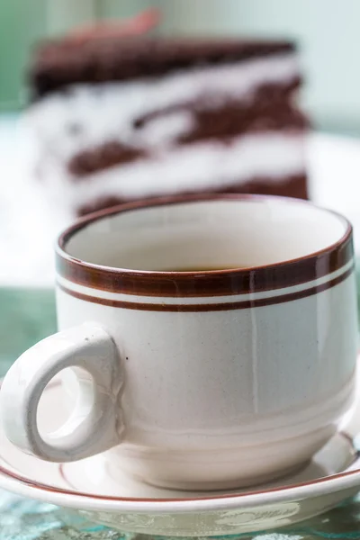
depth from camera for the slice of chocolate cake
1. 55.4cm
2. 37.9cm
1.
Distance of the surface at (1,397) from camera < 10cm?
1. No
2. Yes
1.
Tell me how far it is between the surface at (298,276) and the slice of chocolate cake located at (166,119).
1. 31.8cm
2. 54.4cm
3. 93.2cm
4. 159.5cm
1.
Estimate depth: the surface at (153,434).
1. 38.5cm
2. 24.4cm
2.
